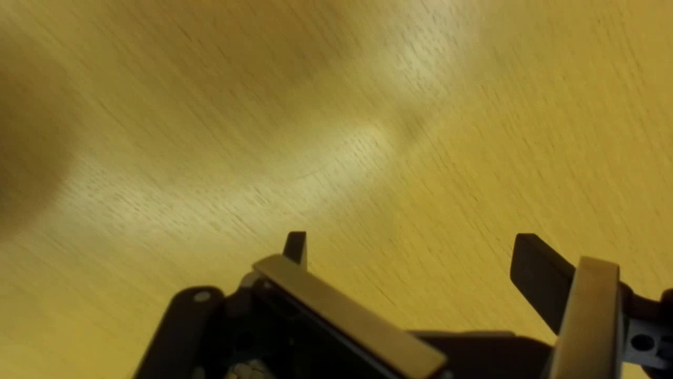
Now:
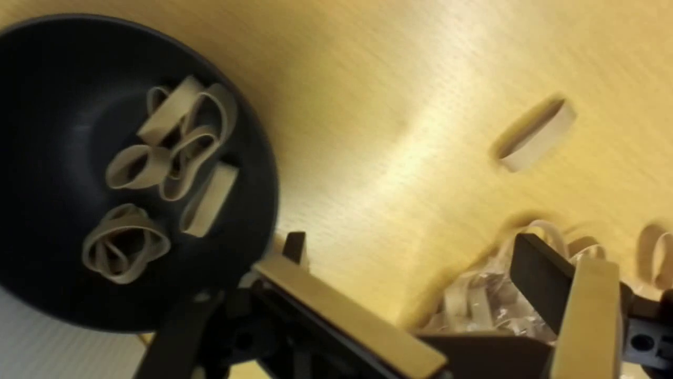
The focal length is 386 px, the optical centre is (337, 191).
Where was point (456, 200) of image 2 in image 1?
[195, 272]
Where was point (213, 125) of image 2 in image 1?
out of view
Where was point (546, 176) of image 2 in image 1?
hidden
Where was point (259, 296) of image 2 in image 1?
on the gripper
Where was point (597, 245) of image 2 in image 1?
hidden
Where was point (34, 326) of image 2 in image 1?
out of view
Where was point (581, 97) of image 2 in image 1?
[323, 211]
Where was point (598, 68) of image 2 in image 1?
[341, 190]
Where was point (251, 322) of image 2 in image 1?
on the gripper
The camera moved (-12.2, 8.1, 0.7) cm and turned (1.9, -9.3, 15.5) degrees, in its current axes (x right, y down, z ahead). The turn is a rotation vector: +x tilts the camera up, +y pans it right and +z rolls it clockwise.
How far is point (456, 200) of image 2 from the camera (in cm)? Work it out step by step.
Match in image 1: (195, 272)
Lens distortion: small
With the camera's turn undone = (195, 272) rotated by (-1.9, 9.3, -15.5) degrees = (288, 308)
Parallax in x = 288 − 456 = -168 px
Pixels from centre = 288 − 337 = -49 px
Depth = (focal length × move right − pixels from centre × move ahead) / parallax = (386 × (-12.2) − (-49) × 0.7) / (-168) = (-4709.2 − (-34.3)) / (-168) = -4674.9 / (-168) = 27.8 cm
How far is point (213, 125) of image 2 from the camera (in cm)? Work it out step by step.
Match in image 1: out of view, so can't triangulate
Estimated depth ≈ 24.3 cm
